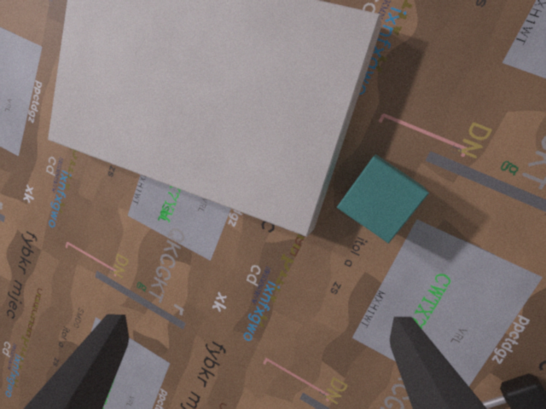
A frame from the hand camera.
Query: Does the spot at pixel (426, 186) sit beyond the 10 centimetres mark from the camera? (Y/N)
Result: Y.
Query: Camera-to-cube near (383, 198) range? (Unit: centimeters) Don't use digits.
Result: Twenty-one centimetres.
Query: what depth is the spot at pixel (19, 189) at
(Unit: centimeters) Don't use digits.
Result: Thirty-three centimetres.
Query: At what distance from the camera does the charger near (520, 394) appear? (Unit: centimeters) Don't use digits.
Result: Twenty-three centimetres.
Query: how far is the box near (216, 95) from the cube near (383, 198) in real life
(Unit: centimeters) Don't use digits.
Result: Twelve centimetres.
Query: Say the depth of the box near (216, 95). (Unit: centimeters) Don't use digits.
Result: Twenty-four centimetres.
